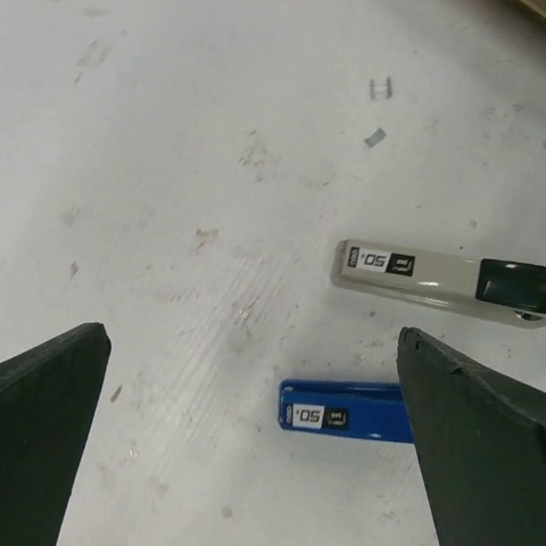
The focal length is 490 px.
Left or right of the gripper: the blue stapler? Right.
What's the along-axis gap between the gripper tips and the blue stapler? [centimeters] Roughly 4.5 centimetres.
